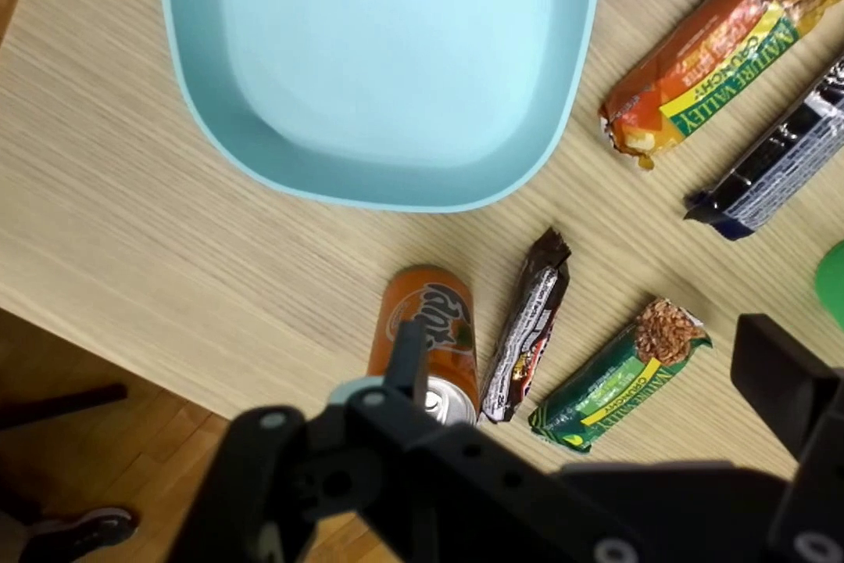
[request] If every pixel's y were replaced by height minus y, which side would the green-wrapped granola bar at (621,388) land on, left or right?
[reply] Right
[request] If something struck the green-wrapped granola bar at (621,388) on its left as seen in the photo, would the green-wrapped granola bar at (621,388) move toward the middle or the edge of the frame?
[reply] The edge
